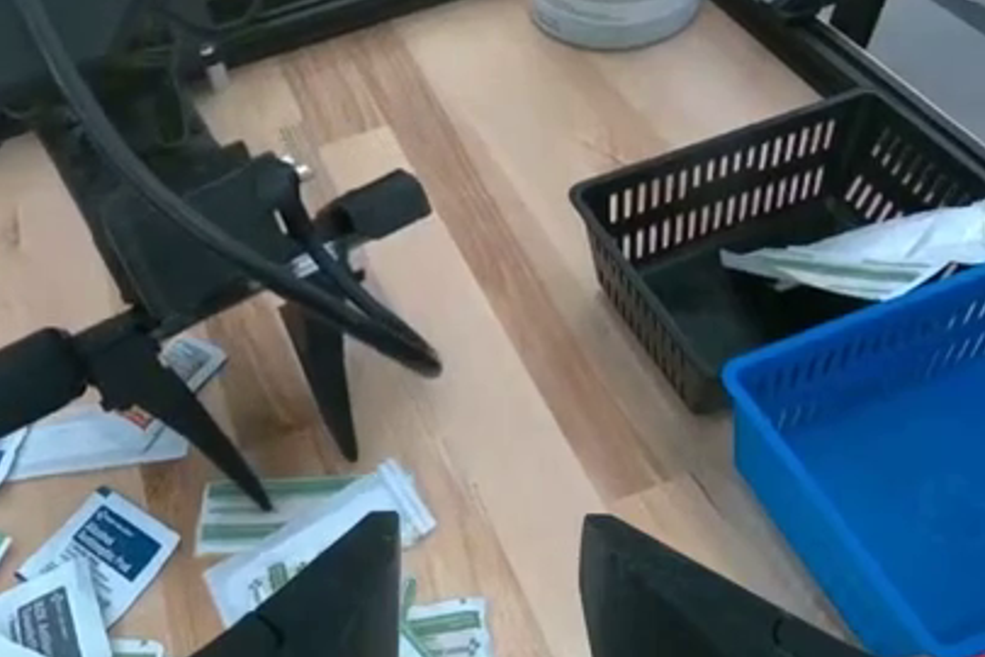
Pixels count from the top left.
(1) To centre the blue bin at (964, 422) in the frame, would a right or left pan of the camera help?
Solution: Right
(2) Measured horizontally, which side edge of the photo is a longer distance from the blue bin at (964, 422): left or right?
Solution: Left
